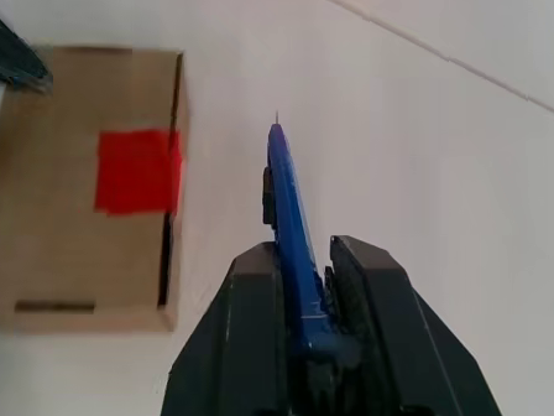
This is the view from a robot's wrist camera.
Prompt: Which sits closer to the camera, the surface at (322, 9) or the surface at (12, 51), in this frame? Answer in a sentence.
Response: The closer one is the surface at (12, 51).

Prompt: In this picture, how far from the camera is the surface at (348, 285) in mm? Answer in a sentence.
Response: I'd say 79 mm.

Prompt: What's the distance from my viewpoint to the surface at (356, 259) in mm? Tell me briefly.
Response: Around 80 mm.

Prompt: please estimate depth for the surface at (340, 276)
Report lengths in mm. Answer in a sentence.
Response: I'd say 83 mm.

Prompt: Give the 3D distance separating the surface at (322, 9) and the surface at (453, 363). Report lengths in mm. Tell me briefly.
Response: Looks like 372 mm.

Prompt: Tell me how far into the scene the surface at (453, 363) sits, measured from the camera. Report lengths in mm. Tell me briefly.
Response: Around 62 mm.

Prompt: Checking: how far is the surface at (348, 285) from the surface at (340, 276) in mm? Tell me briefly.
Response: Estimated: 5 mm.

